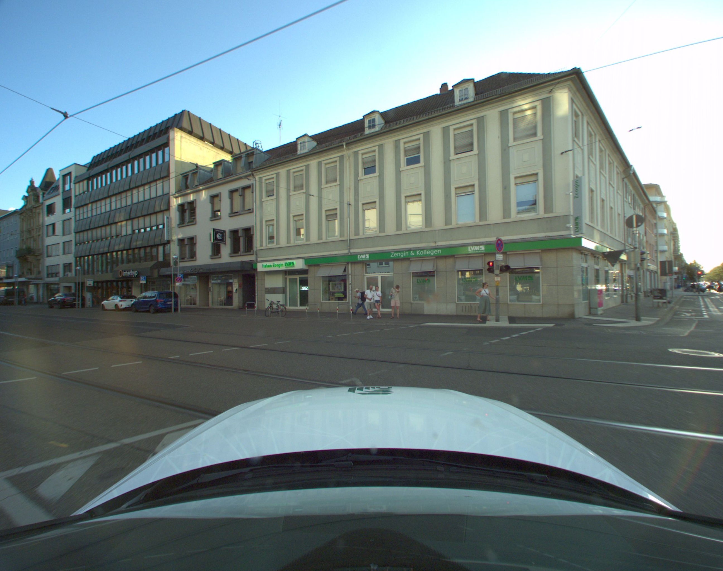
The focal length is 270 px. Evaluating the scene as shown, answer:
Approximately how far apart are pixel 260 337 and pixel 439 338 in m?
6.04

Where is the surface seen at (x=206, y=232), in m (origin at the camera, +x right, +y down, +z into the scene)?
(-14.65, -4.65, 24.78)

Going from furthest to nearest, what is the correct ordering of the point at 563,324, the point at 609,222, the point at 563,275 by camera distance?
1. the point at 609,222
2. the point at 563,275
3. the point at 563,324

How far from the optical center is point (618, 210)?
20.6m

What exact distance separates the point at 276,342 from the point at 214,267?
669 inches

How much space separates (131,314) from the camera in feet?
73.7

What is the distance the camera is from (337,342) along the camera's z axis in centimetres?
815

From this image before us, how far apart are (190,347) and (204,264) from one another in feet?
65.9

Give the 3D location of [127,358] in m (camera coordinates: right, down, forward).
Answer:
(-5.97, 1.84, 6.75)

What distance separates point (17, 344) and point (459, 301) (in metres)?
17.7

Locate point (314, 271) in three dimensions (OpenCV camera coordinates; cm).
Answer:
(-369, -85, 1921)

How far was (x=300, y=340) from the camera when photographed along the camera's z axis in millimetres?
8689

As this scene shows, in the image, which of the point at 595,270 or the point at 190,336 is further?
the point at 595,270

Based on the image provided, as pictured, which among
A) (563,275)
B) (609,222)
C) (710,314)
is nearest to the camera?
(563,275)

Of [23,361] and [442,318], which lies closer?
[23,361]

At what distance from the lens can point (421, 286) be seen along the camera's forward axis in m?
15.7

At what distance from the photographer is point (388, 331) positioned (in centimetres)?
1027

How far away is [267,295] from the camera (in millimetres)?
21221

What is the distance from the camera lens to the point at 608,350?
656 centimetres

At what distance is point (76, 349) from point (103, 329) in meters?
5.12

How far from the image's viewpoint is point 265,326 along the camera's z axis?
40.7 ft

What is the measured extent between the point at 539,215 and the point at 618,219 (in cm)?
1299
